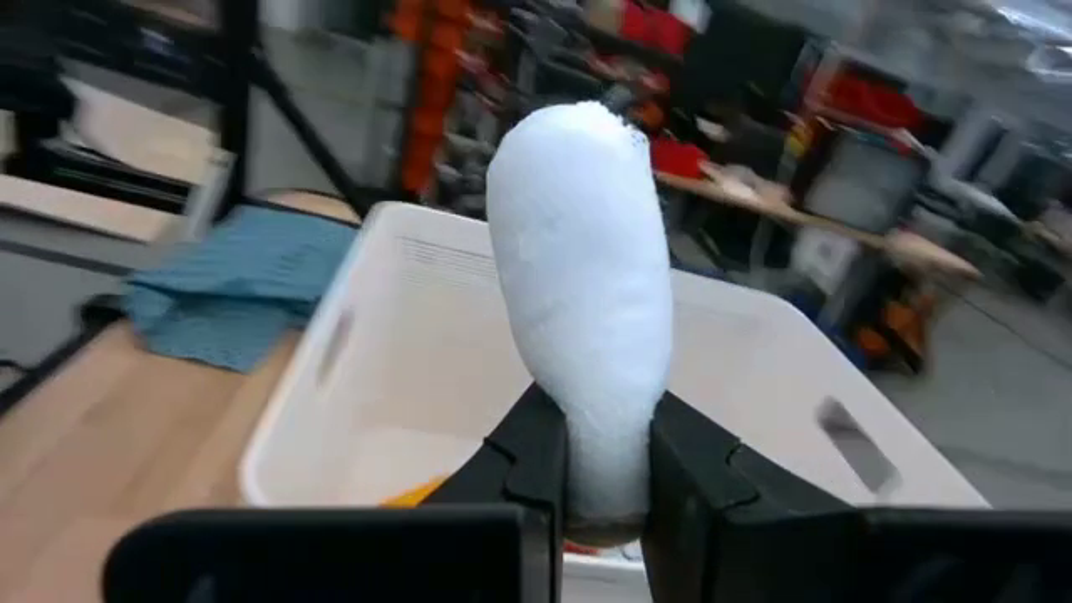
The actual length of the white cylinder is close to 7.2 cm.
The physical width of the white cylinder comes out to 2.8 cm.
